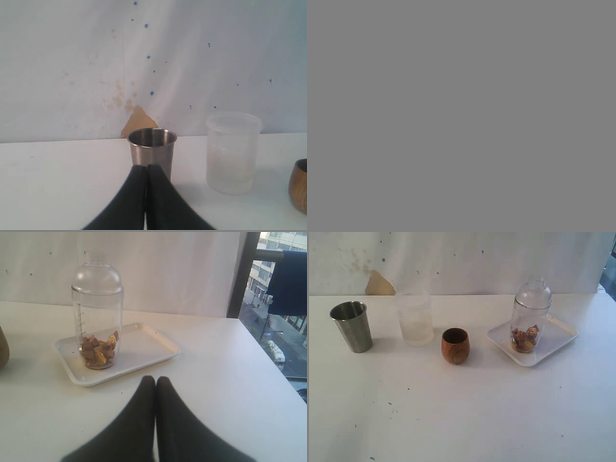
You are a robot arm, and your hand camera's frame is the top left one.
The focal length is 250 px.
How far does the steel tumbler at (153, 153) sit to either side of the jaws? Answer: From here, 1.6 cm to the right.
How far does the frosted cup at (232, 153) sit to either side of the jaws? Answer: From here, 15.7 cm to the right.
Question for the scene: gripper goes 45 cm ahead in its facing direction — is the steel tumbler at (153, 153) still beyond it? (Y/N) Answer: N
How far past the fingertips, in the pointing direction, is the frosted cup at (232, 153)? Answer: Looks like 28.9 cm.
